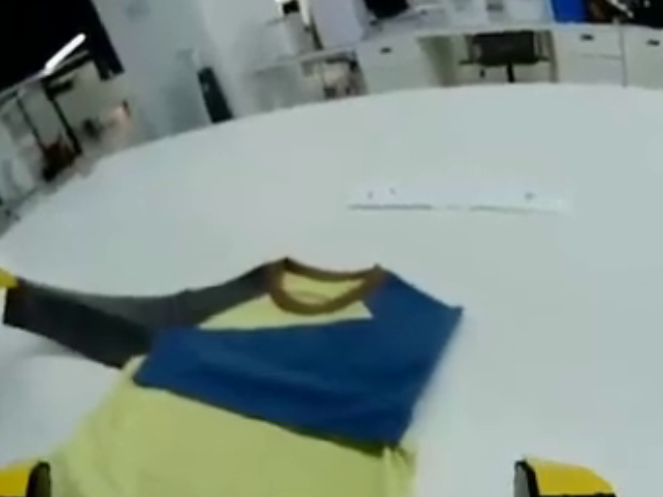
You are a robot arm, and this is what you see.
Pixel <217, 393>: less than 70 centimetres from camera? Yep.
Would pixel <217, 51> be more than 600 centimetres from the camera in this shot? Nope.
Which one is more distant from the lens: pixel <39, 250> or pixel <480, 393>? Between pixel <39, 250> and pixel <480, 393>, the one lying at greater depth is pixel <39, 250>.
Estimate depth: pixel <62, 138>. The picture puts pixel <62, 138> at a depth of 529.1 centimetres.
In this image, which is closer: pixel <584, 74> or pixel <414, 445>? Of pixel <584, 74> and pixel <414, 445>, the one in front from the camera's view is pixel <414, 445>.
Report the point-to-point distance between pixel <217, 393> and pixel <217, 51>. The Euclidean distance from pixel <217, 393> to pixel <217, 51> measures 281.1 centimetres.
